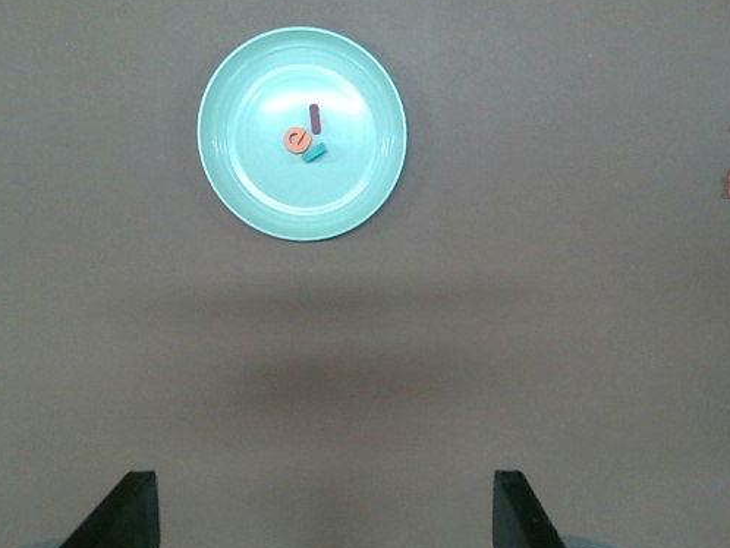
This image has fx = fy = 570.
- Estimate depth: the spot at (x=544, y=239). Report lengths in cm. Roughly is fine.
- It's about 59 centimetres away.
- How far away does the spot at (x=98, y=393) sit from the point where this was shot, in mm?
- Roughly 607 millimetres.
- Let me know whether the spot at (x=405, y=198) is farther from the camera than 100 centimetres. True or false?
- False
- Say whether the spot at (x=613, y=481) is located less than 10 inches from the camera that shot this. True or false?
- False
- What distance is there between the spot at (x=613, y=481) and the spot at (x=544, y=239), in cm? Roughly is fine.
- It comes to 29 centimetres.
